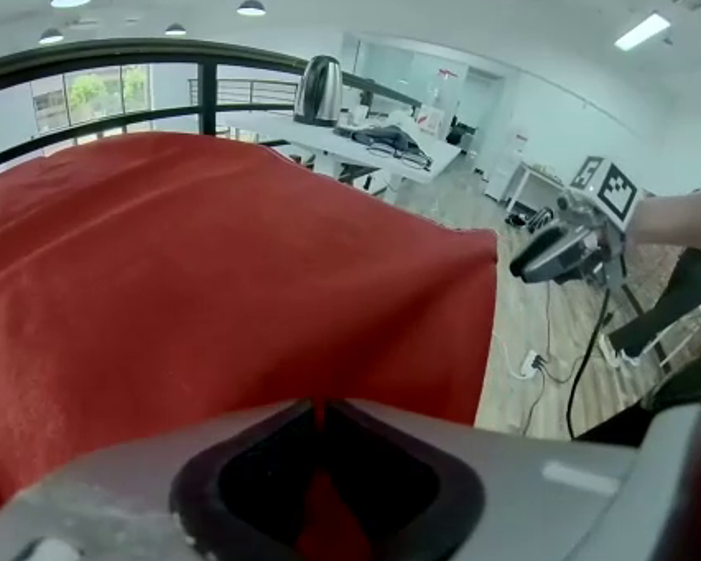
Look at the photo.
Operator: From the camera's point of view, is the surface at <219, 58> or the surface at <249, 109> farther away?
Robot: surface at <249, 109>
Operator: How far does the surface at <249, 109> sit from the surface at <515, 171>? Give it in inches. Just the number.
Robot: 169.8
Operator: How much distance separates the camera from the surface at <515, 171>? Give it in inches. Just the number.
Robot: 142.1
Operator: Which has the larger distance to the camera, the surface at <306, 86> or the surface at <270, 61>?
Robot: surface at <270, 61>
